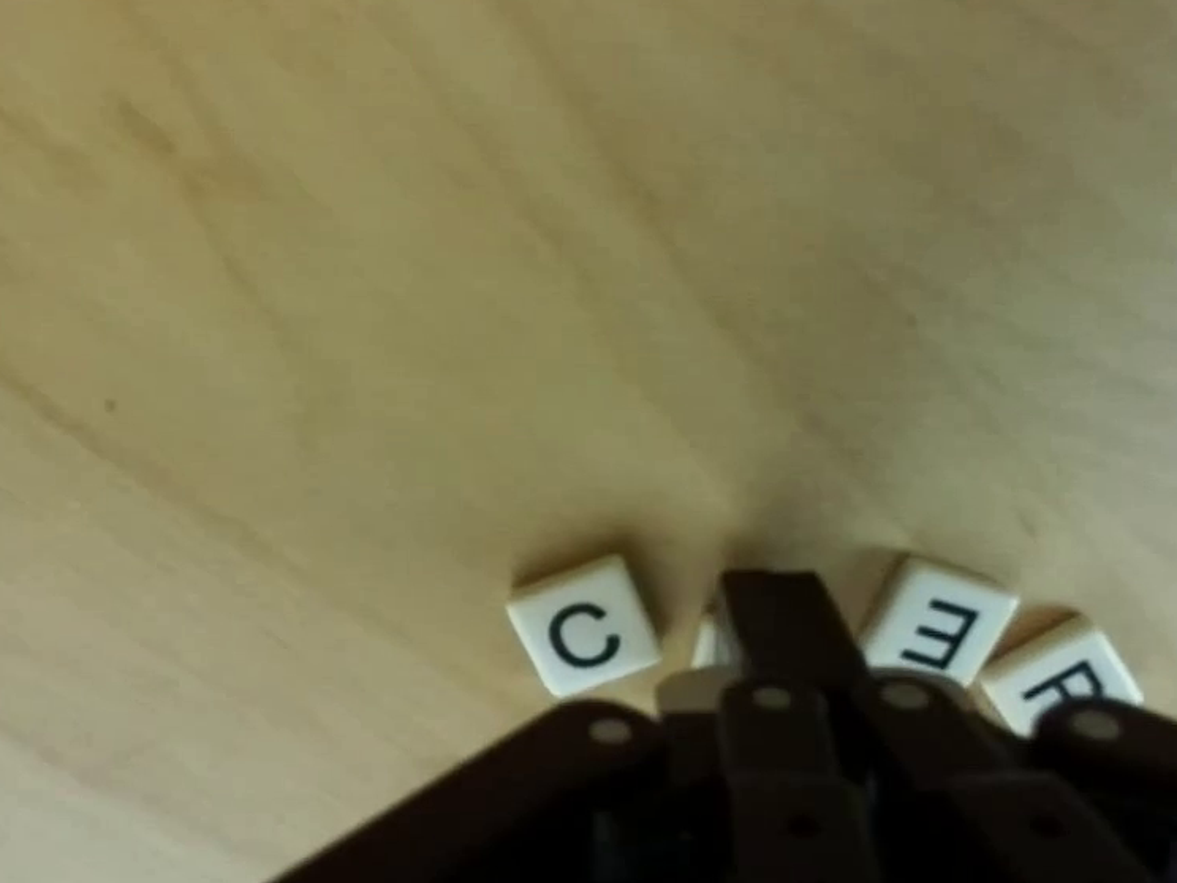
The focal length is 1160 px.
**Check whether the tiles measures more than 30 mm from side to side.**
no

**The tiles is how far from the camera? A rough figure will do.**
172 mm

